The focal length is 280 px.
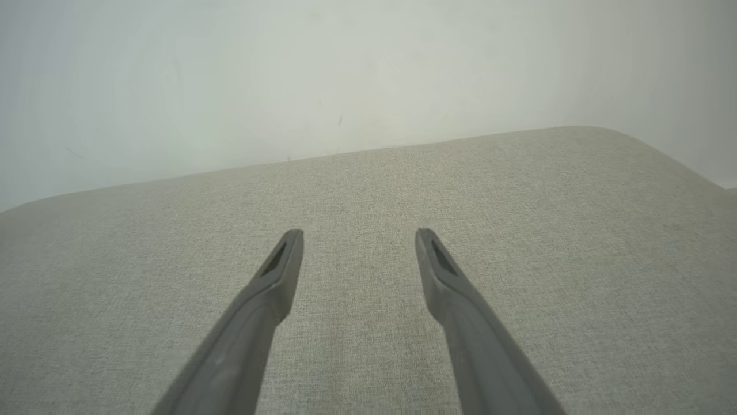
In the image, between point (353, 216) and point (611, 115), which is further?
point (611, 115)

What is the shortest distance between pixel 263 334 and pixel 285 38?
483mm

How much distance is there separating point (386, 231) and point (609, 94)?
21.40 inches

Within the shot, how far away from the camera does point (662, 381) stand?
0.14 metres

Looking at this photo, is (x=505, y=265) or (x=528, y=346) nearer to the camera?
(x=528, y=346)

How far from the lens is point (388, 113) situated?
20.23 inches

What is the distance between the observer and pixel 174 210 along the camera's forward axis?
0.31 meters

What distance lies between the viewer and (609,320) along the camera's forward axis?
16.8 centimetres

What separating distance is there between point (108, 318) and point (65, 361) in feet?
0.12

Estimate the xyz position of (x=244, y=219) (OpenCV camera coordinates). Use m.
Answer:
(-0.120, 0.013, 0.279)

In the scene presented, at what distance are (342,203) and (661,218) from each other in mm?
281

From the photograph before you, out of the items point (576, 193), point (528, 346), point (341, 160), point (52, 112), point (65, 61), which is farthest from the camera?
point (52, 112)

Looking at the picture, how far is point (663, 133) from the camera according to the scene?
0.54m

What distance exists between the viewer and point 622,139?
35.7 cm

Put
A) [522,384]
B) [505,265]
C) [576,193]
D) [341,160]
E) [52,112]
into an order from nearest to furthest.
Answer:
[522,384]
[505,265]
[576,193]
[341,160]
[52,112]

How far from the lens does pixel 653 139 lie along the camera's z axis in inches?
21.48

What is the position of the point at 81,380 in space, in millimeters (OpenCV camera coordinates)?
(-186, 114, 172)

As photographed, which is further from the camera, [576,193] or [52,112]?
[52,112]

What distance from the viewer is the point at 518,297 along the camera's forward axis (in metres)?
0.18

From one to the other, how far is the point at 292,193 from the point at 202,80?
326mm

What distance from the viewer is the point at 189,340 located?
0.605ft

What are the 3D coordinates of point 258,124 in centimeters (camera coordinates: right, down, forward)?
(-19.9, -15.1, 52.2)

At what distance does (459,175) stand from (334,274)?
0.581 feet
